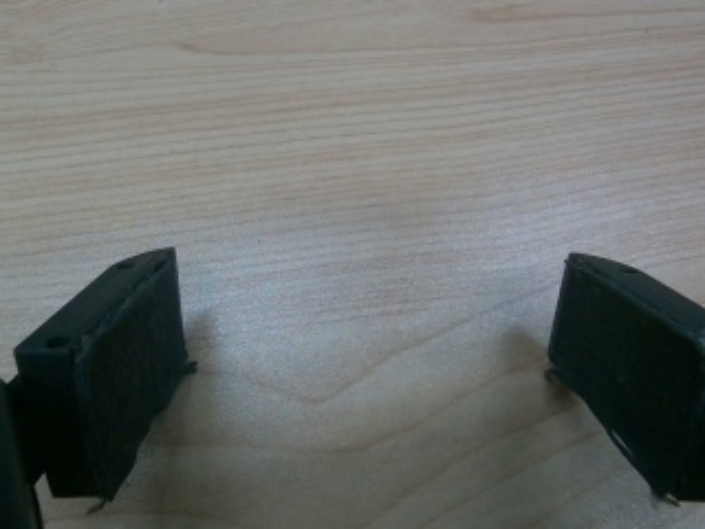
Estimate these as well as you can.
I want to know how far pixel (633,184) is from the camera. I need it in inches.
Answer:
roughly 5.0 inches
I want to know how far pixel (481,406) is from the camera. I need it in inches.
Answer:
roughly 3.9 inches
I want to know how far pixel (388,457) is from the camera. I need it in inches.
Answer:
roughly 3.7 inches
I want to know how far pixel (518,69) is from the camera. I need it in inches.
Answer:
roughly 5.6 inches
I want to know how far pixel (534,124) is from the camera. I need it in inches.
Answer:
roughly 5.3 inches
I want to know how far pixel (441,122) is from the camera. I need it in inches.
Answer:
roughly 5.2 inches
